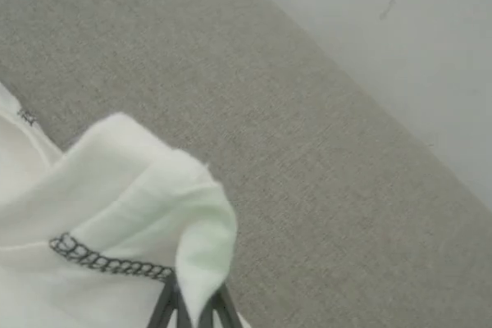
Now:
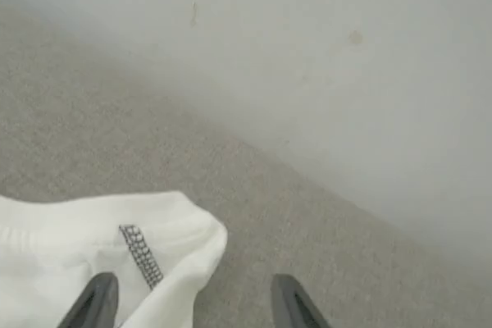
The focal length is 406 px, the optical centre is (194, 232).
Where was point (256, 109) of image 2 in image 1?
[413, 107]
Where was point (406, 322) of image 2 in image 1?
out of view
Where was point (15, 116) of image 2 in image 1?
[251, 59]
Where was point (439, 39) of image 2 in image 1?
out of view
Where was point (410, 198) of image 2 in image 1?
out of view
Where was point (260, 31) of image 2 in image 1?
[450, 37]
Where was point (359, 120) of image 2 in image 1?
out of view
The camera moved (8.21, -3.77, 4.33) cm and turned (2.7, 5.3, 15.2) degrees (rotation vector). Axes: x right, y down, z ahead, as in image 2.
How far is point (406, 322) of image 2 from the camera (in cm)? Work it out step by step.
Same point in image 1: out of view, so can't triangulate
Estimated depth ≈ 22.1 cm
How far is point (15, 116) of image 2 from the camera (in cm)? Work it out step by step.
Same point in image 1: (251, 59)
Lens distortion: small
With the camera's turn undone = (251, 59) rotated by (-2.7, -5.3, -15.2) degrees = (169, 78)
Disparity in x = 169 - 15 = 154 px
Pixels from centre = 169 - 194 = -25 px
Depth = (focal length × move right - pixels from centre × move ahead) / disparity = (406 × 8.21 - (-25) × 4.33) / 154 = (3333.26 - (-108.25)) / 154 = 3441.51 / 154 = 22.3 cm
